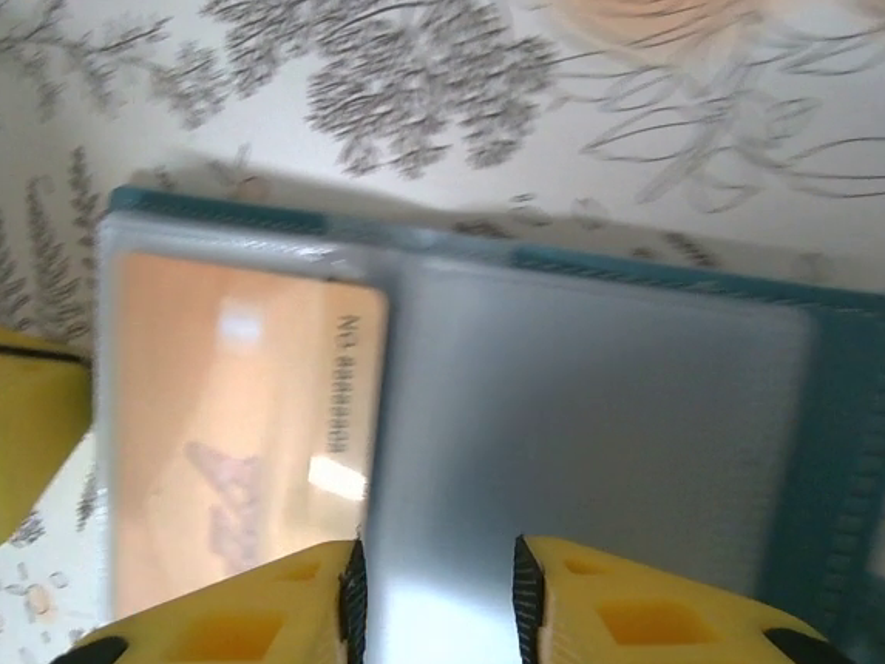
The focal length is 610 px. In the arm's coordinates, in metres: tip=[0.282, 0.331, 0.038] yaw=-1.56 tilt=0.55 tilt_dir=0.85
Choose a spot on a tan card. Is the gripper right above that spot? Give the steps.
Tan card: pixel (249, 382)
Where the gripper would land: (484, 521)
Offset right in the picture: about -0.040 m
Offset up in the picture: about 0.026 m
Picture right, in the arm's axes = (cos(yaw), sin(yaw)) = (cos(-1.56), sin(-1.56)) = (0.011, -1.000)
Picture up, in the arm's axes = (-sin(yaw), cos(yaw)) = (1.000, 0.011)
Move = offset right * picture right + offset up * picture up = -0.040 * (0.011, -1.000) + 0.026 * (1.000, 0.011) = (0.026, 0.040) m
Goal = tip + move = (0.282, 0.331) + (0.026, 0.040) = (0.308, 0.371) m
Distance to move = sqrt(0.026^2 + 0.040^2) = 0.048 m
Lined up (within 0.02 m)? 0.048 >= 0.02, so no
